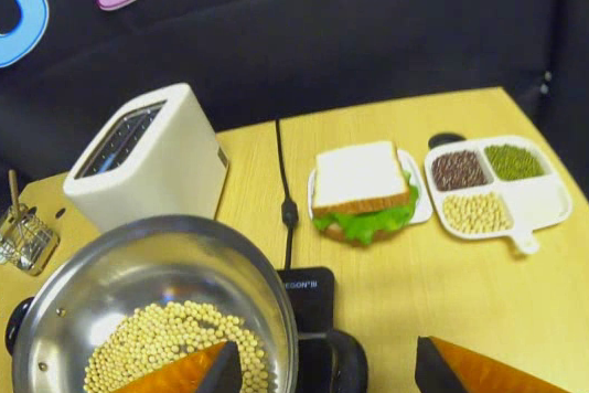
In this frame rotated by 180 degrees, is the sandwich to the left or right of the toaster? left
If this photo were rotated a quarter turn clockwise, which part would the toaster end up in, top or bottom? top
